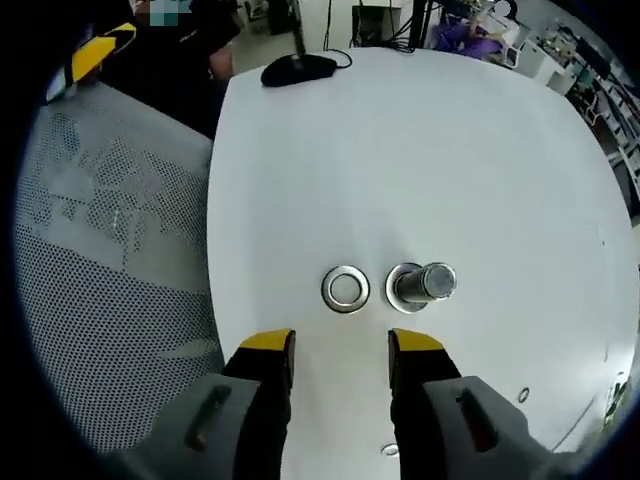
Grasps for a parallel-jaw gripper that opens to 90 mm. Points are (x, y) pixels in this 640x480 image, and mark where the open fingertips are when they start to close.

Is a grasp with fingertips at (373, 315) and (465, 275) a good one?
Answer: Yes

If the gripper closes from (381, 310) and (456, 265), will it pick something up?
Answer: Yes

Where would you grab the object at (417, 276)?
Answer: [[372, 295], [461, 276]]

